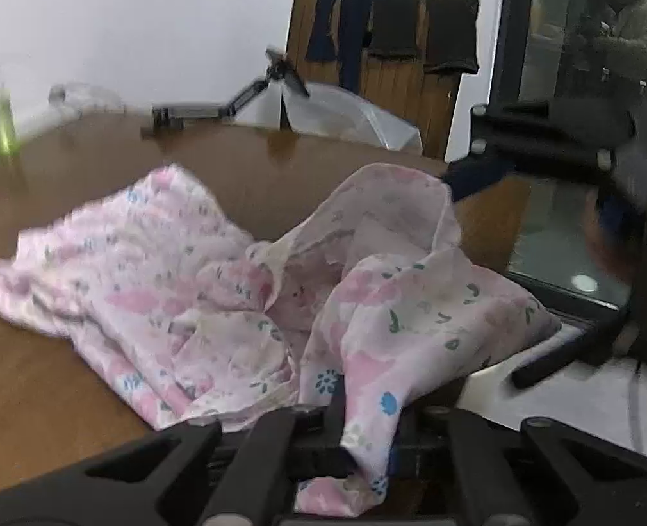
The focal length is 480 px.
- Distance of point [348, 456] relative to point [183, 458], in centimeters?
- The distance of point [183, 458] from point [348, 456] is about 3.5 centimetres.
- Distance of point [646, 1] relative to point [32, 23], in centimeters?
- The distance of point [32, 23] from point [646, 1] is about 146.4 centimetres.
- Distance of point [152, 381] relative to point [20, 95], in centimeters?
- The distance of point [20, 95] from point [152, 381] is about 72.3 centimetres.
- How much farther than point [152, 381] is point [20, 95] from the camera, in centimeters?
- The depth gap between point [152, 381] and the farther point [20, 95] is 45.4 centimetres.
